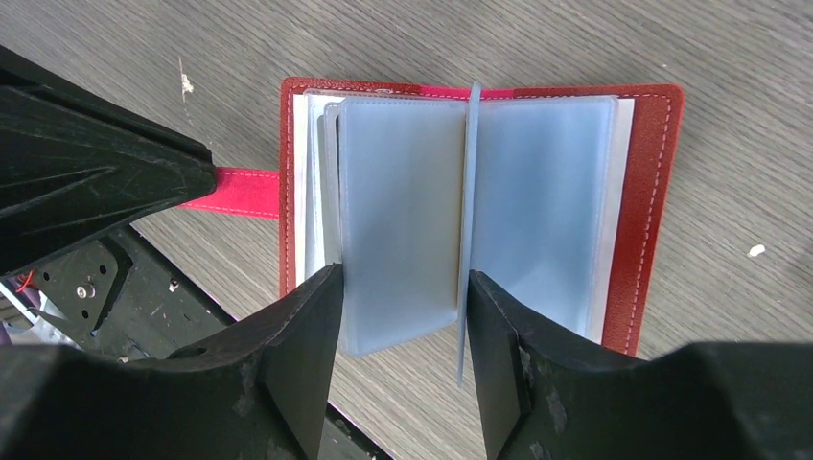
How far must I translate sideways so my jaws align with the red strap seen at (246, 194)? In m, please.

0.066 m left

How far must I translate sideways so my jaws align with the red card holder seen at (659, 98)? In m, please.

0.091 m right

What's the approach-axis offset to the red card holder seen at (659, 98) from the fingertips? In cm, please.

Around 4.6 cm

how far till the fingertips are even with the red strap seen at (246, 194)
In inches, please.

Around 1.7 in

